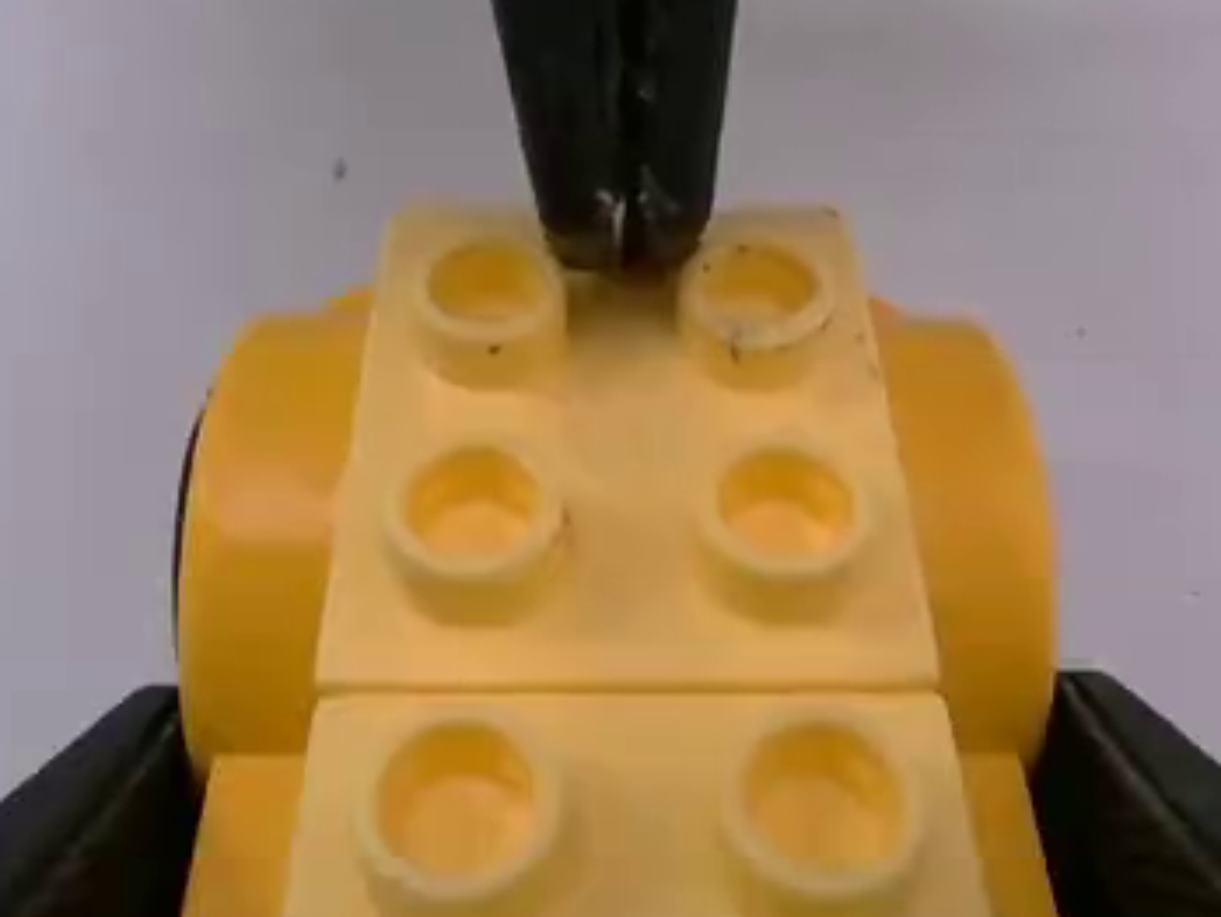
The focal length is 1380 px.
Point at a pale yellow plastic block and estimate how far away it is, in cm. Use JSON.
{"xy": [613, 488], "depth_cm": 8.4}
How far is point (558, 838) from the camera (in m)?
0.067
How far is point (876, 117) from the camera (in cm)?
16.3
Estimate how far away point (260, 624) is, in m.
0.082
